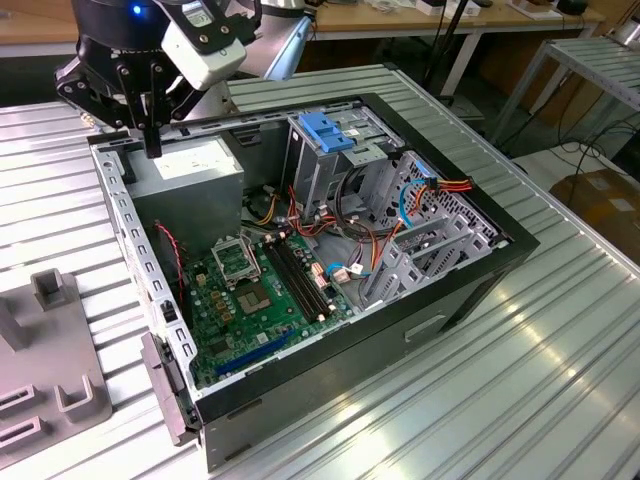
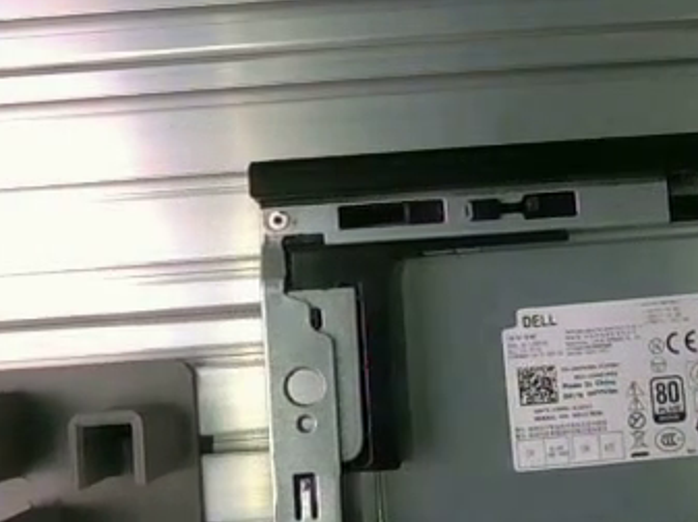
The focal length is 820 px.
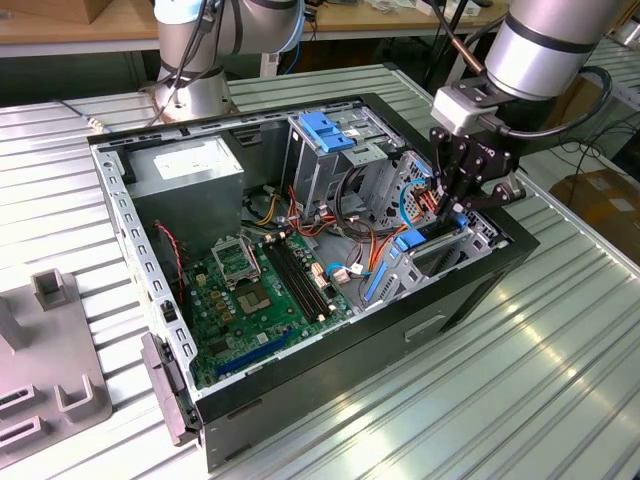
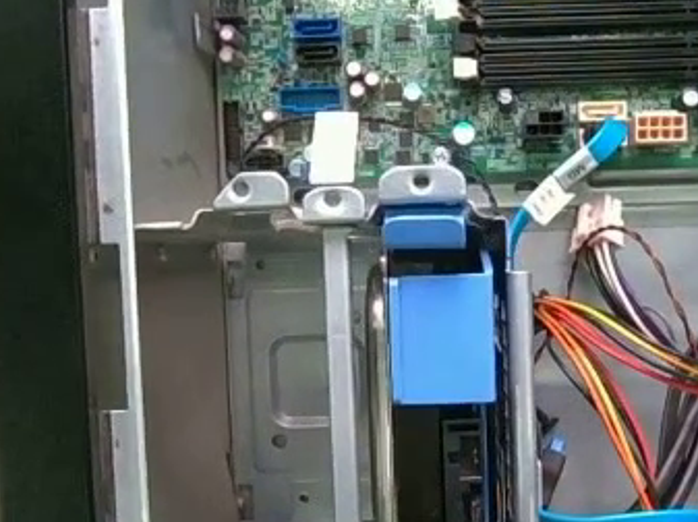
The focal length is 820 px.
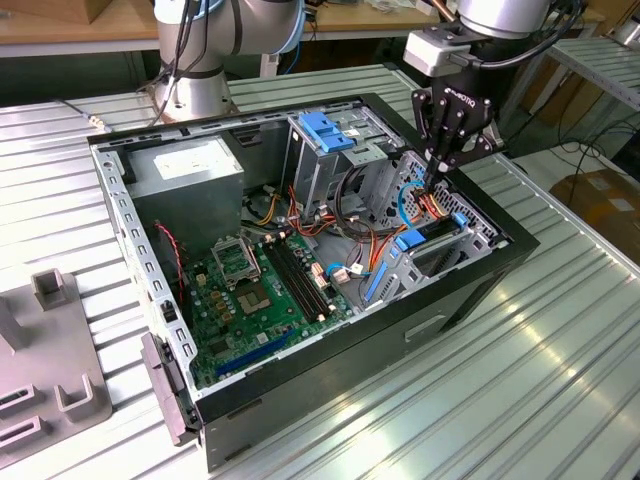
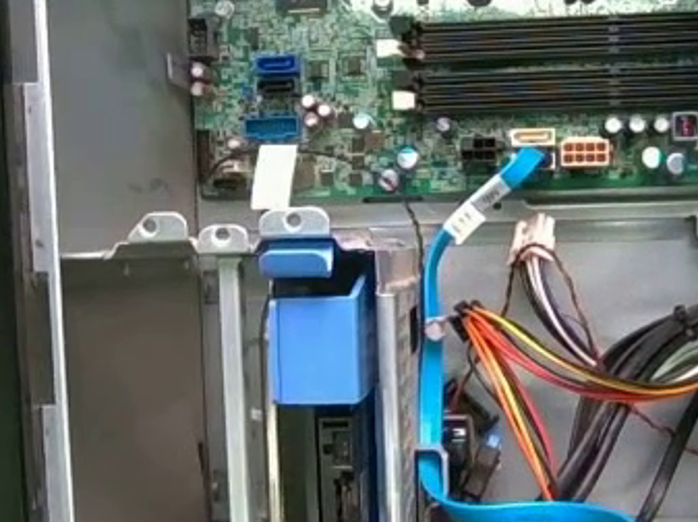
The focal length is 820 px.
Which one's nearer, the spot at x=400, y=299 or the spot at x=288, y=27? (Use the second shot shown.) spot at x=400, y=299
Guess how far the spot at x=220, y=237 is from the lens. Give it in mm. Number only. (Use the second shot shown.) 385
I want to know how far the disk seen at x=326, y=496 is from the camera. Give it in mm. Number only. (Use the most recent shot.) 209
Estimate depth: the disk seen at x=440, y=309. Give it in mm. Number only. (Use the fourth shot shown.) 167
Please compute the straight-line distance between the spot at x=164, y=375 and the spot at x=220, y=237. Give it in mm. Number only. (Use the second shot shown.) 68
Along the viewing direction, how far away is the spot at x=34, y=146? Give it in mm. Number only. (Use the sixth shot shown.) 205
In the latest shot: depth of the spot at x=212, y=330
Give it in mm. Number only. 371
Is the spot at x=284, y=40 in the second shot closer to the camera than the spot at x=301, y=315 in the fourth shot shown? No
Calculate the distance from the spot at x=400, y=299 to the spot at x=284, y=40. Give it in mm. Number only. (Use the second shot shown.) 212
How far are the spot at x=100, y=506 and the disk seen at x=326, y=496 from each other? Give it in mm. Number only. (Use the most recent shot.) 90
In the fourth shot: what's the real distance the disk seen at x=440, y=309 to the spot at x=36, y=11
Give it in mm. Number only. 95
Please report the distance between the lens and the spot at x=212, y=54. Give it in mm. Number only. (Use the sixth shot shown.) 347
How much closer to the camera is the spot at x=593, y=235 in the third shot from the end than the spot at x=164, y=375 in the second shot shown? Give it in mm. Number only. 84
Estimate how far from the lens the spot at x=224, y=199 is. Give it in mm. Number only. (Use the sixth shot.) 362
